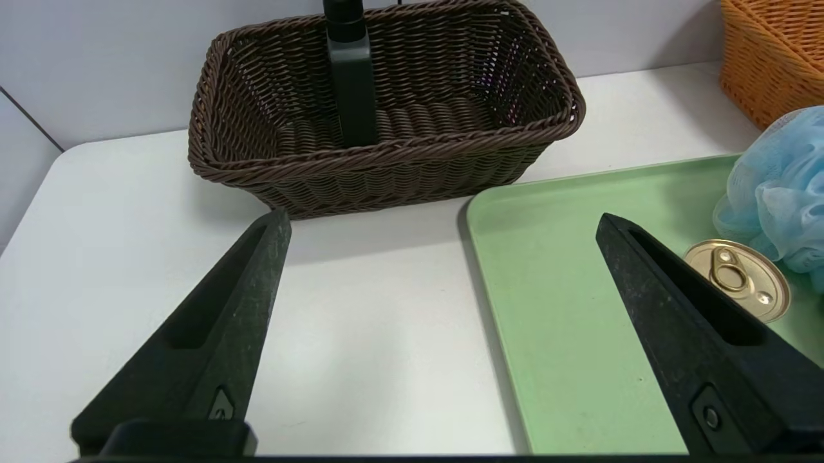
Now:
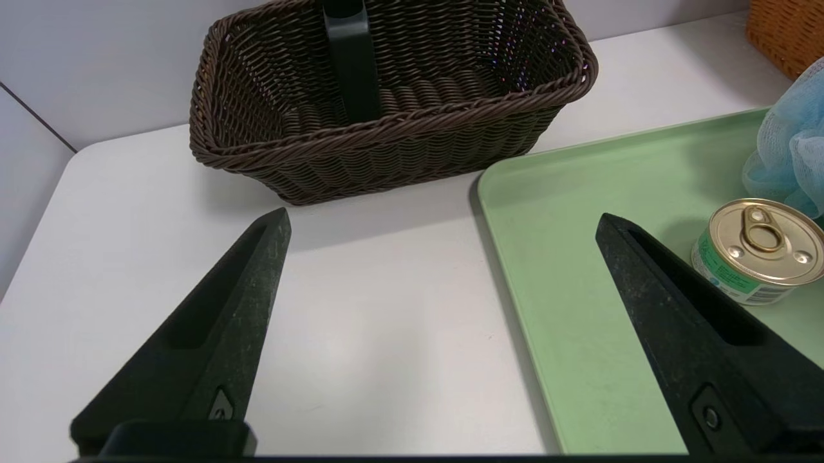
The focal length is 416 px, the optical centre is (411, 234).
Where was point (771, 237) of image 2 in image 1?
[737, 277]
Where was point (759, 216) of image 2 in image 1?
[727, 257]
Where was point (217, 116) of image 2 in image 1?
[216, 129]
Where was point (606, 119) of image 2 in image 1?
[590, 154]
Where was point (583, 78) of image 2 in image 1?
[571, 118]
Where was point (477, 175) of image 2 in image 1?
[467, 200]
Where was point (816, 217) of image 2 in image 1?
[776, 260]
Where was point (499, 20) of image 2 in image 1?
[494, 54]
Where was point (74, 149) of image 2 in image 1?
[62, 148]
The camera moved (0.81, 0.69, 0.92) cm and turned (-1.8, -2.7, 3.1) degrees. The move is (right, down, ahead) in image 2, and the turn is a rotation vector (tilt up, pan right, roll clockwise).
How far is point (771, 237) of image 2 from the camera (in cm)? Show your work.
In image 1: (737, 277)
Lens distortion: small
Without the rotation = (737, 277) rotated by (1.8, 2.7, -3.1) degrees = (771, 246)
Parallax in y = 246 − 237 = 9 px, too small to triangulate
Depth by eye ≈ 26.5 cm
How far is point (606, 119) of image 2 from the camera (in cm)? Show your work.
In image 1: (590, 154)
Lens distortion: small
Without the rotation = (590, 154) rotated by (1.8, 2.7, -3.1) degrees = (610, 128)
Parallax in y = 128 − 119 = 9 px, too small to triangulate
Depth by eye ≈ 39.6 cm
